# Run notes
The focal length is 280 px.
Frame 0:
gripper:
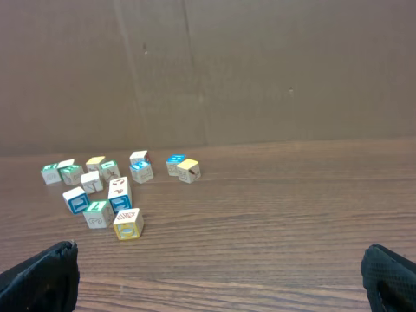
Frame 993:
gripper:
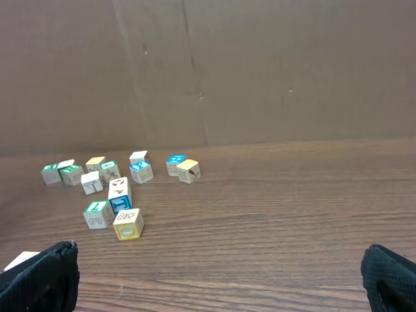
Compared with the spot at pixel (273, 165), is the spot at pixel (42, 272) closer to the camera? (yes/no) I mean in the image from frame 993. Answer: yes
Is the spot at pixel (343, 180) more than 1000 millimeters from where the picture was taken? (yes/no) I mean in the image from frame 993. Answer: no
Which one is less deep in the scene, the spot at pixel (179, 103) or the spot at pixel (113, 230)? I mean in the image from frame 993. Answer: spot at pixel (113, 230)
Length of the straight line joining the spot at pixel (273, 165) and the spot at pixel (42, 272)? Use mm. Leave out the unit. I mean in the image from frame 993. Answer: 476
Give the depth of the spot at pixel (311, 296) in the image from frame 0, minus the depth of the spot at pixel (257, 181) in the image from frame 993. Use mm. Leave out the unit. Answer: -211
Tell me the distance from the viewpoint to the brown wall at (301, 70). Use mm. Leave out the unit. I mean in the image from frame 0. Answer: 540
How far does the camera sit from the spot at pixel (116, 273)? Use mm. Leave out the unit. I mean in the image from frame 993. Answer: 347
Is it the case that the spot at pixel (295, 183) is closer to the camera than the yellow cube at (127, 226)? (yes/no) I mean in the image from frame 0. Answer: no
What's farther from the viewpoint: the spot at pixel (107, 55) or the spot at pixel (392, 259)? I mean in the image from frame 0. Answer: spot at pixel (107, 55)
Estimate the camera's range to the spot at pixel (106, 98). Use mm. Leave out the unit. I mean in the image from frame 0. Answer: 667
